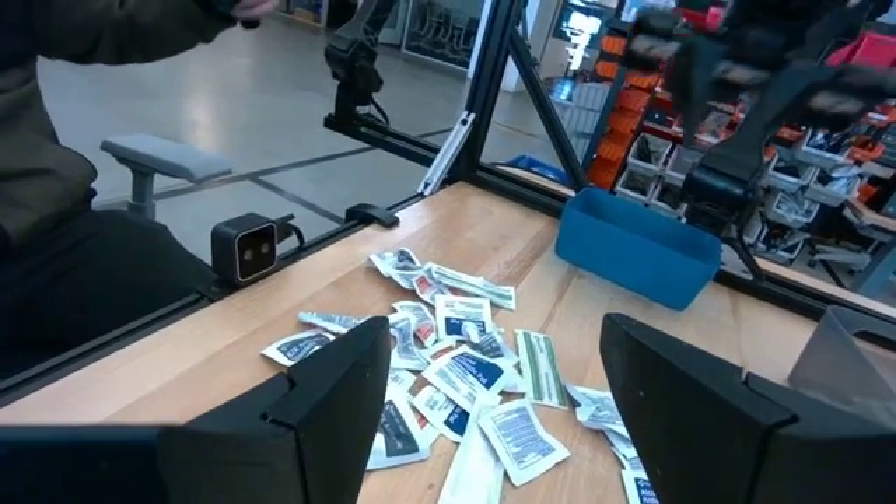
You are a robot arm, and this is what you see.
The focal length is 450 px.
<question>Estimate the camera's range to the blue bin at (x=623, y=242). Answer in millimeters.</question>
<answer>527mm</answer>
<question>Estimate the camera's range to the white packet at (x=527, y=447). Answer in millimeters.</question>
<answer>303mm</answer>
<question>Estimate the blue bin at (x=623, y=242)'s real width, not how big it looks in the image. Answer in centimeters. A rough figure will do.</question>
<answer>18cm</answer>
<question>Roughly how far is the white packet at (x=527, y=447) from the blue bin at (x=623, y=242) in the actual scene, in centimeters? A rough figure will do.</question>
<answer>30cm</answer>
